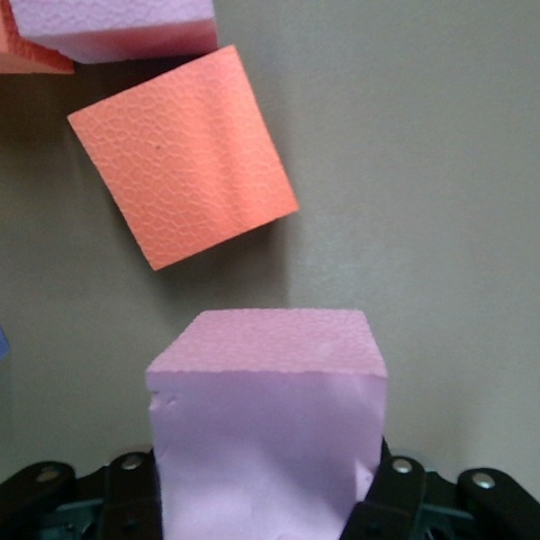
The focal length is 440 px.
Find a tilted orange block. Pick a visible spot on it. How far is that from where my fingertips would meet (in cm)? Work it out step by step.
Where the fingertips would meet: pixel (278, 439), depth ~ 16.4 cm
Tilted orange block: pixel (181, 153), depth ~ 14.8 cm
Ahead = object depth - fingertip depth = 14.8 - 16.4 = -1.6 cm
Right of the fingertips ~ -3.2 cm
Down from the fingertips ~ -10.4 cm
Straight-line distance = sqrt(ahead**2 + right**2 + down**2) = sqrt((-1.6)**2 + (-3.2)**2 + (-10.4)**2) = 11.0 cm
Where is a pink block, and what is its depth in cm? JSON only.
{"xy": [267, 451], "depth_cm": 11.0}
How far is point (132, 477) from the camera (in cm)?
10.8
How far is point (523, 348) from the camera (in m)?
0.273
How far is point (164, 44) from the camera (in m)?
0.163
